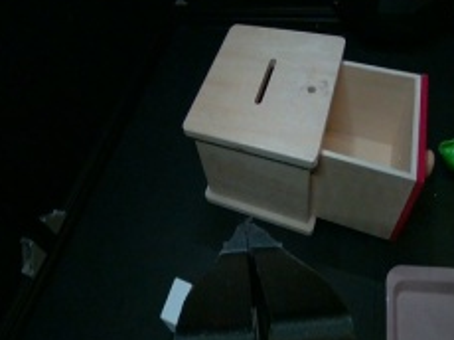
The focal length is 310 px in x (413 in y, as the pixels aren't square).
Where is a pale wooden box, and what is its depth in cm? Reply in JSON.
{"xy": [289, 133], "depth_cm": 31.1}
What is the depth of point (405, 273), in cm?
32.5
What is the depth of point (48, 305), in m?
0.41
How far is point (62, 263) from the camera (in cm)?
43.5
